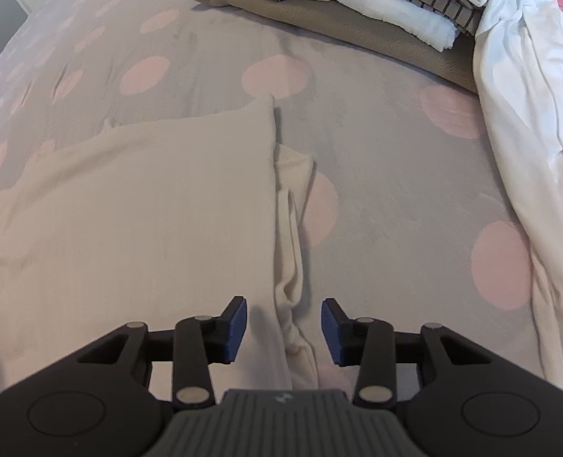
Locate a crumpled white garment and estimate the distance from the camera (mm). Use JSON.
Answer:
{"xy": [539, 159], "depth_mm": 180}

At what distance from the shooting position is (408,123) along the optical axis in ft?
0.821

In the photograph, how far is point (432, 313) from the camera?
0.194 metres

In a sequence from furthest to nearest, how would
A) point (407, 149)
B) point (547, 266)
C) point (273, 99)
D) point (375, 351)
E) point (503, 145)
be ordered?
point (273, 99), point (407, 149), point (503, 145), point (547, 266), point (375, 351)

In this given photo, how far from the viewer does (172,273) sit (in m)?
0.232

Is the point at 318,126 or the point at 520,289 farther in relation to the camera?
the point at 318,126

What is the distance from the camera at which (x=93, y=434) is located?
1.55 inches

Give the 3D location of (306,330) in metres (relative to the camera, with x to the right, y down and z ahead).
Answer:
(0.017, 0.069, 0.205)

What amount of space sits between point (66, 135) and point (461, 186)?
45.4 cm

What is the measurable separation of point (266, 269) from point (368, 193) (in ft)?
0.318

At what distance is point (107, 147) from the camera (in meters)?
0.291

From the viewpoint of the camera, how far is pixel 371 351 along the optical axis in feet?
0.248

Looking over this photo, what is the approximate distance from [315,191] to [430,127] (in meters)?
0.123

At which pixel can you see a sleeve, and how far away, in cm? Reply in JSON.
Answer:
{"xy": [290, 217], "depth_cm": 23.2}

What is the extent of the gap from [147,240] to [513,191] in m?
0.301

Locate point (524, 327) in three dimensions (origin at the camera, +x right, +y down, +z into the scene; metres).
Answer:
(0.185, 0.075, 0.175)

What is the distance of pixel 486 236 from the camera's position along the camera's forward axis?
20.4 centimetres

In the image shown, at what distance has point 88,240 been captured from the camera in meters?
0.255
